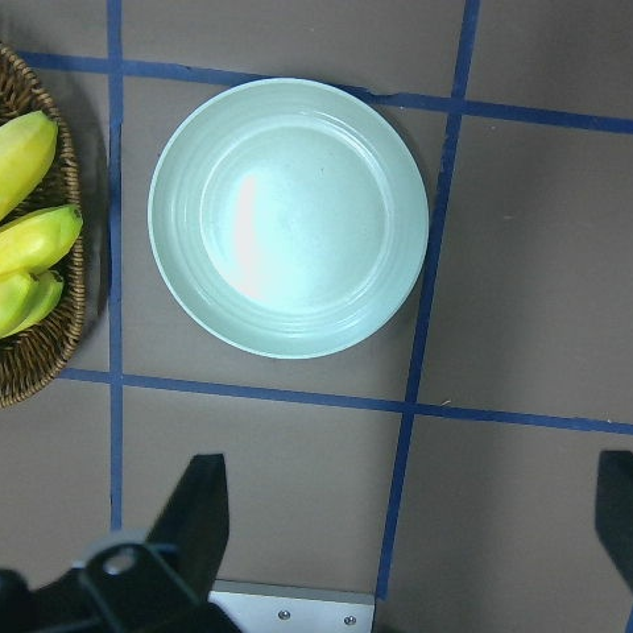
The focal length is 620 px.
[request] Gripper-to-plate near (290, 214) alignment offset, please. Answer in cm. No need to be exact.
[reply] 7 cm left, 5 cm up
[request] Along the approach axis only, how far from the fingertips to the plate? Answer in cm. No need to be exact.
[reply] 31 cm
